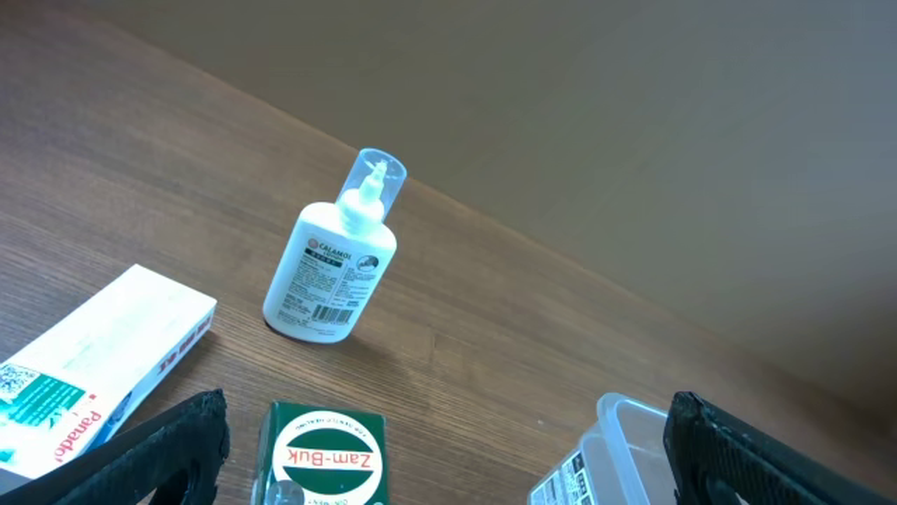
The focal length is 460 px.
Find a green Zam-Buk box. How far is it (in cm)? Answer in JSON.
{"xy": [323, 443], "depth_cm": 23.5}
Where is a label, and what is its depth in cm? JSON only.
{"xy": [334, 279], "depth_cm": 28.4}
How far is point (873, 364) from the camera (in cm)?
77.1
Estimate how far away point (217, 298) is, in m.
0.31
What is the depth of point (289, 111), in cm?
57.3
